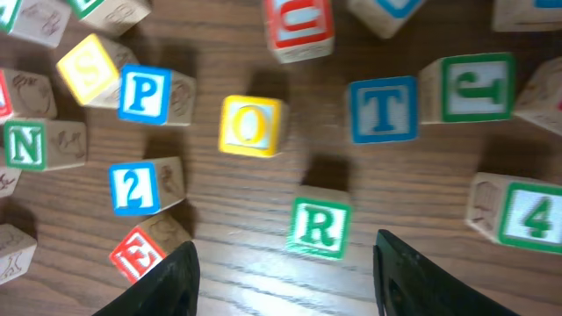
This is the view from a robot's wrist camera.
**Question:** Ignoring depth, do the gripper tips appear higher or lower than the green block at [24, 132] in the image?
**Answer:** Lower.

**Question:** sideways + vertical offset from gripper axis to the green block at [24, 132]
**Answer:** Left by 155 mm and up by 13 mm.

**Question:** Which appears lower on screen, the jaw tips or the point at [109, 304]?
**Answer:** The point at [109, 304].

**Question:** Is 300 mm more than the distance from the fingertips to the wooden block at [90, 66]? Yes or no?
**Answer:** Yes.

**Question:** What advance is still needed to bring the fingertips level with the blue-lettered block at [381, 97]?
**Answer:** 63 mm.

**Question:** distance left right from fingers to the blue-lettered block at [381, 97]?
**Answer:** Right by 49 mm.

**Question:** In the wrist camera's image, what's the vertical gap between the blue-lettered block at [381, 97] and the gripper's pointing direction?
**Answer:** Up by 40 mm.

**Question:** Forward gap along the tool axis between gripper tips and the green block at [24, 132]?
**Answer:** 89 mm.

